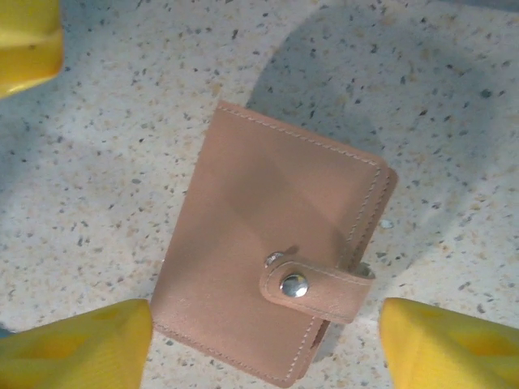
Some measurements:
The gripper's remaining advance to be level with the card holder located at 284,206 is 4 cm.
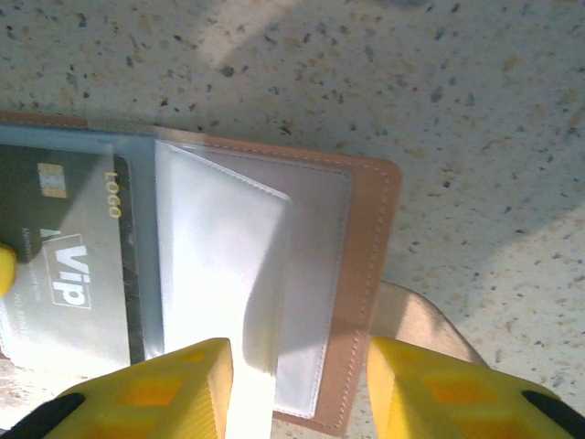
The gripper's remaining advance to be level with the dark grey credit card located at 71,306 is 3 cm.
